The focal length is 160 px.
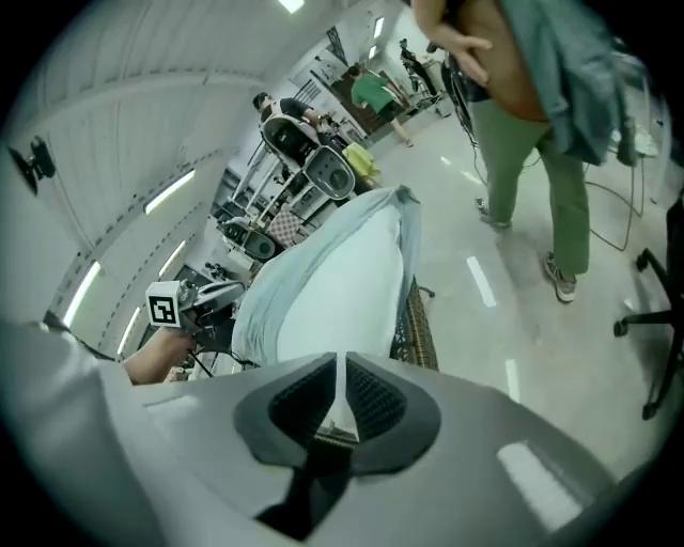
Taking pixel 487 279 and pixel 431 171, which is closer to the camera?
pixel 487 279

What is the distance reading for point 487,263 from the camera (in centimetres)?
72.1

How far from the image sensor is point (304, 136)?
3.541ft

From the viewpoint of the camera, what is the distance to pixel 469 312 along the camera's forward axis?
2.261 feet

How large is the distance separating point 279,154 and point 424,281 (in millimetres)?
1555

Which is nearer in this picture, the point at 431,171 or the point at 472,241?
the point at 472,241

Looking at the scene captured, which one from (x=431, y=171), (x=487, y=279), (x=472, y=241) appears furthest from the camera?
(x=431, y=171)

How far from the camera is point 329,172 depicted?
1.30 m

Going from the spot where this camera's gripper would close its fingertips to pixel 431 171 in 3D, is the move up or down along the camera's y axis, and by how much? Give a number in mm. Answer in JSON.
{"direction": "up", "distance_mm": 1206}

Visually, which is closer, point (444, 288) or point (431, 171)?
point (444, 288)

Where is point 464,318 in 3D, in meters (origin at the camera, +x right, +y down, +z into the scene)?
(0.637, 0.233, 0.695)

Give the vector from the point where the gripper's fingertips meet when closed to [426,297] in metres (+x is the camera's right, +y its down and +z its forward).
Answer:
(0.532, 0.092, 0.800)

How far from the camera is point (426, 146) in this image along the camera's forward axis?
1830 mm

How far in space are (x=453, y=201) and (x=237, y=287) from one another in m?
1.52

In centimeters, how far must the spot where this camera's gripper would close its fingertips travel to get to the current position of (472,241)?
114.9

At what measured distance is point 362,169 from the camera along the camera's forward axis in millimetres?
1637

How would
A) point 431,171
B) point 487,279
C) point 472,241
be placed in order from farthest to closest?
point 431,171, point 472,241, point 487,279

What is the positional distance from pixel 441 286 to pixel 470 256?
260mm

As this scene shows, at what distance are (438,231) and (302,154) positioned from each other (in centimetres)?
127.9

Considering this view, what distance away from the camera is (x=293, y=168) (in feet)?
4.14

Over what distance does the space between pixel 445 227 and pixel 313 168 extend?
1.21m

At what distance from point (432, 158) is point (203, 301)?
2448mm

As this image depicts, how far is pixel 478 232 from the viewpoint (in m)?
0.84

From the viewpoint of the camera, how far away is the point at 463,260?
2.774 feet

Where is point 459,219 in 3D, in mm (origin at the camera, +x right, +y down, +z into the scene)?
(864, -397, 990)

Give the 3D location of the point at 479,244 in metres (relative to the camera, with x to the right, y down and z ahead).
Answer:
(0.854, -0.183, 0.804)
